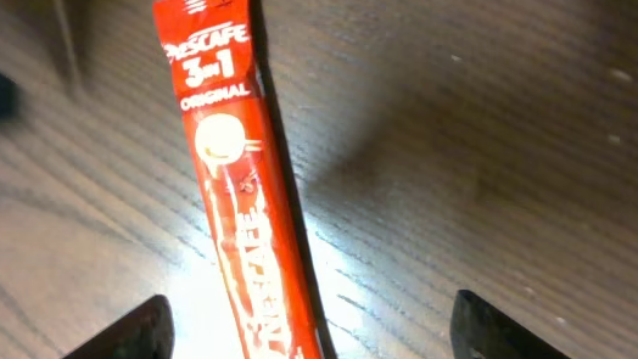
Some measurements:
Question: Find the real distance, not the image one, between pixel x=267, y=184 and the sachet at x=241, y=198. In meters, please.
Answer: 0.010 meters

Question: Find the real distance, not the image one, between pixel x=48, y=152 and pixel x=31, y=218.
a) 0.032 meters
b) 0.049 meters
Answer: a

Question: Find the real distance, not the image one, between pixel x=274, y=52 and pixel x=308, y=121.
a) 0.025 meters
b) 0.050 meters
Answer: a

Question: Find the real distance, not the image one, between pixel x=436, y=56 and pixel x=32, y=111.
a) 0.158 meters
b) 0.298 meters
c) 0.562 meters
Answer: a

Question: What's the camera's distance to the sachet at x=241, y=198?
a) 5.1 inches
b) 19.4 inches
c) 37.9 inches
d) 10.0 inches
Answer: a

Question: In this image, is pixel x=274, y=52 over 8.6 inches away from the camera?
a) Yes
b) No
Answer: b

